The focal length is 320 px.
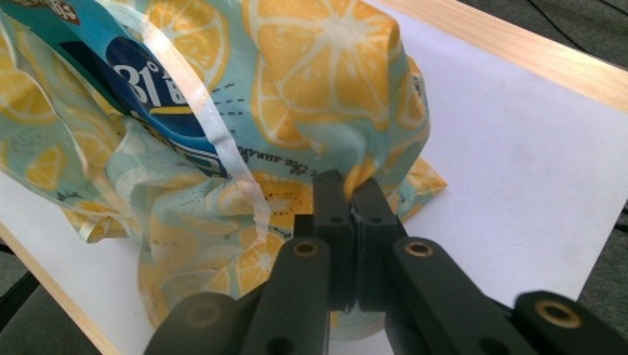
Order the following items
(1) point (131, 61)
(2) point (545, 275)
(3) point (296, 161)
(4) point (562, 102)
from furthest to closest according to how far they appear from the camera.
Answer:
(4) point (562, 102), (2) point (545, 275), (1) point (131, 61), (3) point (296, 161)

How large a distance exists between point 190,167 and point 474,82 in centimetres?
32.6

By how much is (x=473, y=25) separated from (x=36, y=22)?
1.408ft

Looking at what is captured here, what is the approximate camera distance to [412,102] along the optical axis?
9.8 centimetres

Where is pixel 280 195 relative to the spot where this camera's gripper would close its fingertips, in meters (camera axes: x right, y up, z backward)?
(-0.021, 0.001, -0.012)

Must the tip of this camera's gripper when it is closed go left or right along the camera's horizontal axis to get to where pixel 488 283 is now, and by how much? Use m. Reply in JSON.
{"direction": "right", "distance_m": 0.155}

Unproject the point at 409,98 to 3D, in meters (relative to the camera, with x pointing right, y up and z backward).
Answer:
(0.029, 0.024, -0.097)

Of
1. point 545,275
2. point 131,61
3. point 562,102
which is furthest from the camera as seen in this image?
point 562,102

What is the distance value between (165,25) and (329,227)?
9.2cm

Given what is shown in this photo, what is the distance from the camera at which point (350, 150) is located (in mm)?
99

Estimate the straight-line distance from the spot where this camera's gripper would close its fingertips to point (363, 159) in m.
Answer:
0.020

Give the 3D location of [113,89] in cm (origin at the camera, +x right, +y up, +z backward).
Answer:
(-11.5, 5.1, -18.4)

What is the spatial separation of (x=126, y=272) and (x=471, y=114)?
1.357 feet

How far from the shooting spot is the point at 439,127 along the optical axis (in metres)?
0.352

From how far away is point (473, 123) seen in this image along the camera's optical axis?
1.143 feet

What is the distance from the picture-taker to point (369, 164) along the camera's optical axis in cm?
10.2

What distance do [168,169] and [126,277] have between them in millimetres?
224

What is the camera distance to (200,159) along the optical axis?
0.179 metres

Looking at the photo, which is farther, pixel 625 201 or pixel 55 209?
pixel 55 209

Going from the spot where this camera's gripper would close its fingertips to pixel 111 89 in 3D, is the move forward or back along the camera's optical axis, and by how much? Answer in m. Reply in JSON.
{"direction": "forward", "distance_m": 0.073}

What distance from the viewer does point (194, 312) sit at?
5.4cm

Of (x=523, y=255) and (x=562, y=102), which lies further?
(x=562, y=102)

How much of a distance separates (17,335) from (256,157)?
0.573 m

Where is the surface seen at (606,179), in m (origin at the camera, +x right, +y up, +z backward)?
(0.288, -0.001, -0.313)

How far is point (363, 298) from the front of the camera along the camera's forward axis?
0.267ft

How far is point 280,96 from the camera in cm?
9.7

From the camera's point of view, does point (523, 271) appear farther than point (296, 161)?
Yes
